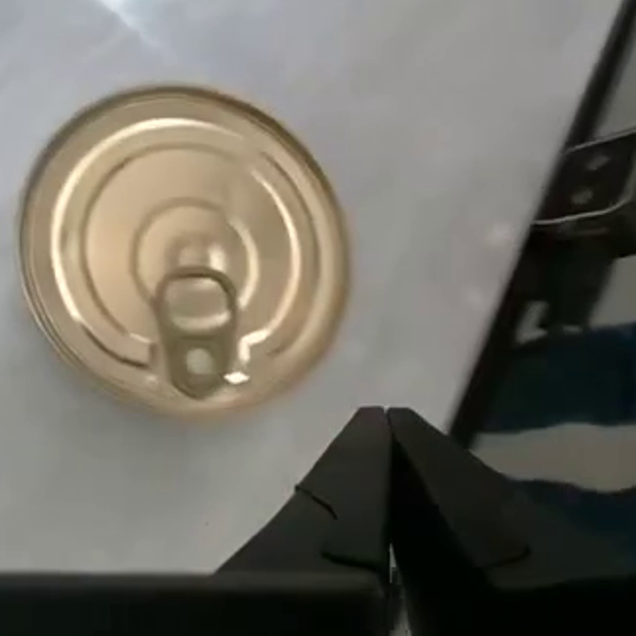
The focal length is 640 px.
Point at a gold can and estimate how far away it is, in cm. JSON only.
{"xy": [184, 241], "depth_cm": 16.4}
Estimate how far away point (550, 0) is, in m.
0.297
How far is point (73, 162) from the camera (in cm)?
15.3
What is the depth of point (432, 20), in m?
0.264
